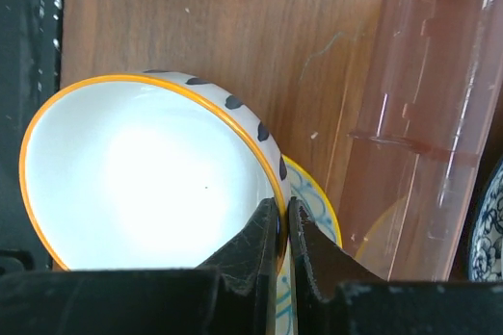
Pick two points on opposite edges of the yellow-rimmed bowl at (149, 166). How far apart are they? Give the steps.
Actual size ≈ 10.4 cm
Edge pixels: (19, 177), (282, 161)
Apparent size = √((282 - 19)² + (177 - 161)²) = 263 px
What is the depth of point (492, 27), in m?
0.09
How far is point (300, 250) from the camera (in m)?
0.09
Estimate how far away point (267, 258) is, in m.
0.09
